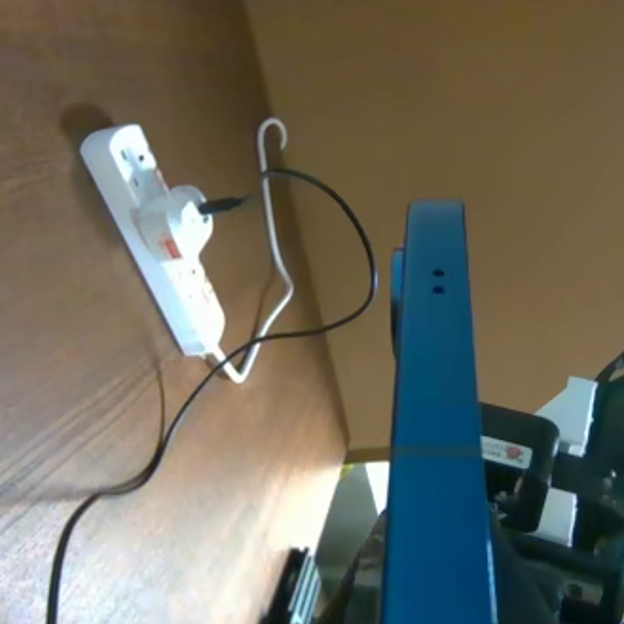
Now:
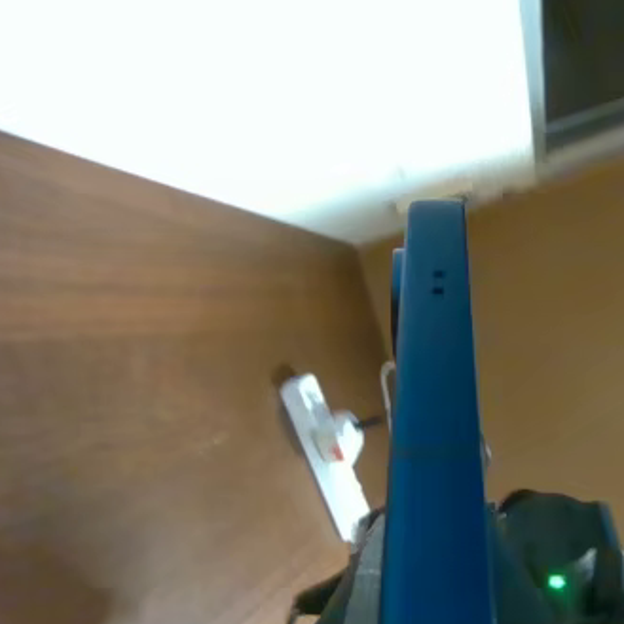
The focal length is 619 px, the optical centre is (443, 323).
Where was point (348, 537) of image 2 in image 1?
[194, 353]
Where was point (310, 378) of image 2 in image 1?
[132, 131]
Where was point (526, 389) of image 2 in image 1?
[441, 174]
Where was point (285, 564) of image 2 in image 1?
[83, 401]
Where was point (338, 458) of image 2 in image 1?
[173, 255]
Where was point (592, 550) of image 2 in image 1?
moved
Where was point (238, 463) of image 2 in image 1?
out of view
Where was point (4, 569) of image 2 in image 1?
out of view
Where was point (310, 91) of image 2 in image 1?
out of view
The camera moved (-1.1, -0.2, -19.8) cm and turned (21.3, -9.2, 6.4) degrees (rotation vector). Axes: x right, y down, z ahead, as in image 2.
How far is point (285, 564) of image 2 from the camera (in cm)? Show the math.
In image 1: (83, 401)
Lens distortion: small
With the camera's turn undone = (83, 401) rotated by (-21.3, 9.2, -6.4) degrees = (193, 680)
Shift in y = 680 - 564 = 116 px
Pixels from centre = 680 - 323 = 357 px
Depth = (focal length * move down - pixels from centre * move ahead) / shift = (619 * (-0.2) - 357 * (-19.8)) / 116 = (-123.8 - (-7068.6)) / 116 = 6944.8 / 116 = 59.9 cm
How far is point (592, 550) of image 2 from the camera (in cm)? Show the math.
In image 1: it moved, so can't triangulate
Estimated depth ≈ 36.0 cm
